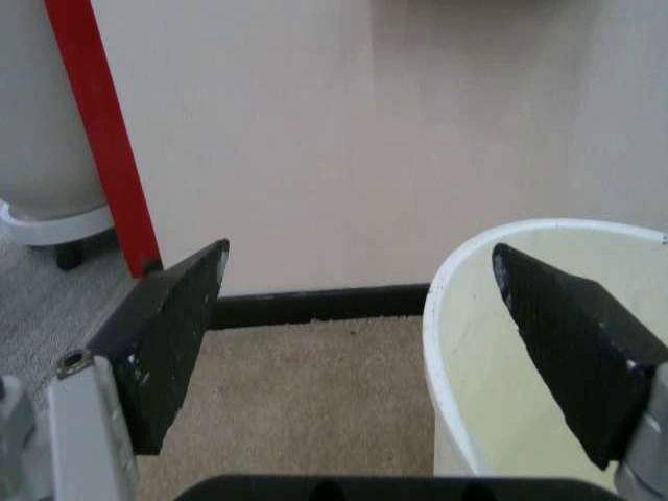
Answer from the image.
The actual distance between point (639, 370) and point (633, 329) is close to 1.1 cm.
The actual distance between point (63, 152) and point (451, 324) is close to 85.4 cm.
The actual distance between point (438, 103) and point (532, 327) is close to 43.9 cm.
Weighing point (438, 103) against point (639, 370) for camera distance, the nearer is point (639, 370).
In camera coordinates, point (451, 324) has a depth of 25.6 cm.
